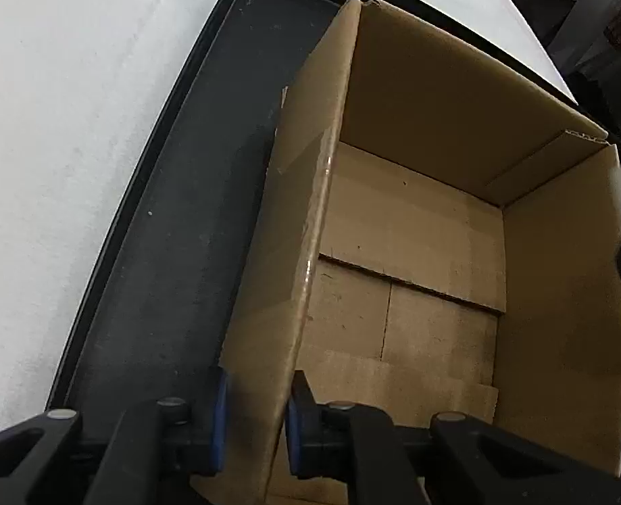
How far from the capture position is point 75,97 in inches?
8.46

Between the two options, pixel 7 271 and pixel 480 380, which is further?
pixel 480 380

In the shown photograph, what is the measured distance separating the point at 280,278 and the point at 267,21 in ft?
0.630

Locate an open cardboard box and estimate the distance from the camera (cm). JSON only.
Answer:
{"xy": [432, 190], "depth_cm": 25.8}

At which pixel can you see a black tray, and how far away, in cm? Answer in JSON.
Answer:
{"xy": [169, 230], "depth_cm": 21.6}

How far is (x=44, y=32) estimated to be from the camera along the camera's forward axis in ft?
0.714

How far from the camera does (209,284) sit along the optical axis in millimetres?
216

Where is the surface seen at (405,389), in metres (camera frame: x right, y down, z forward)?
(0.044, 0.062, 0.220)

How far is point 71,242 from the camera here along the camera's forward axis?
0.196 m

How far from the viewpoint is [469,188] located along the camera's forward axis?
0.860 feet

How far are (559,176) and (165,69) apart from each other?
0.210 m

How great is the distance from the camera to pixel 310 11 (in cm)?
29.0

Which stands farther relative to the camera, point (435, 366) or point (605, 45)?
point (605, 45)

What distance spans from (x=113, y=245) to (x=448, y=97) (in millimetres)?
155

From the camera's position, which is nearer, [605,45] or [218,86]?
[218,86]

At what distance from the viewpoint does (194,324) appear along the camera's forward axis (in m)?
0.209

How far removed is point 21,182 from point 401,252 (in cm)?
17.9

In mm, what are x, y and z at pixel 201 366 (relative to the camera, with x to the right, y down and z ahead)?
(-46, 48, 204)

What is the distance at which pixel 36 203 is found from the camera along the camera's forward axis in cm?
19.4
